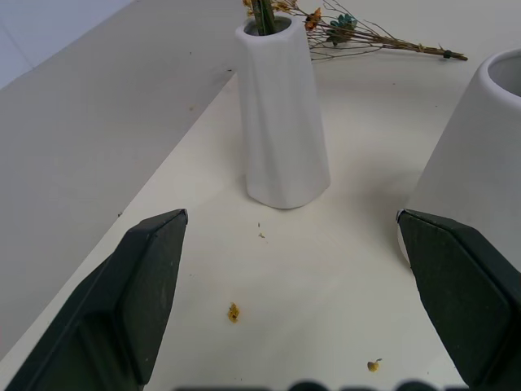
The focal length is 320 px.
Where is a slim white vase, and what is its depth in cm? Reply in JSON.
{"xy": [286, 156], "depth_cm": 25.5}
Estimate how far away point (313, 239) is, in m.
0.266
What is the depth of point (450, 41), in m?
0.433
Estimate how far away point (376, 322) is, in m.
0.215
